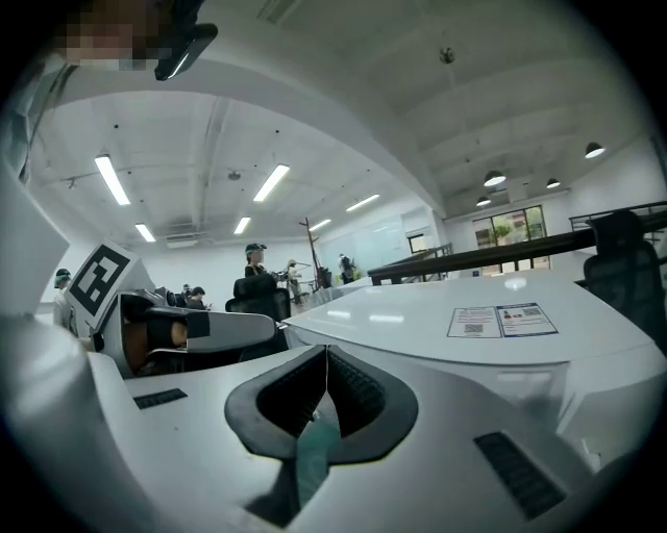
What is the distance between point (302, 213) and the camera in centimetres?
510.1

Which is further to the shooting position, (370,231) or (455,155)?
(370,231)

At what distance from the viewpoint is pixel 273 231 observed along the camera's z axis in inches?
206.22

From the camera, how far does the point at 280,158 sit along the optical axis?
2684 millimetres

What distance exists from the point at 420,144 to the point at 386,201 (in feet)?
7.093

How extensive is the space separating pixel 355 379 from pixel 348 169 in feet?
13.697

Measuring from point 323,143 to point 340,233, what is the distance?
3062 millimetres

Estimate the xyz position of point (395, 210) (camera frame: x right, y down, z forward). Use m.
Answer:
(1.952, -1.775, 4.456)

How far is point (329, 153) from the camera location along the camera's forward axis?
2.827 metres

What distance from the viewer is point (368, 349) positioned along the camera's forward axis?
0.138 m

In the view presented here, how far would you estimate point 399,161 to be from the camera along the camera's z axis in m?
1.600

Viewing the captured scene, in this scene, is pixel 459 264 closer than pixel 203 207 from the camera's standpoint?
Yes

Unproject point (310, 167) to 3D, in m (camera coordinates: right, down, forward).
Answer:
(-0.484, -2.262, 3.118)

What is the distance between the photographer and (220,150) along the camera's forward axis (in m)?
1.987

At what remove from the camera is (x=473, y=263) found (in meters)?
0.544

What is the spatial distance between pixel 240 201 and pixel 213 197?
27.85 inches

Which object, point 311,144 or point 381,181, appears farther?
point 381,181

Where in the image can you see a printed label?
(503, 320)
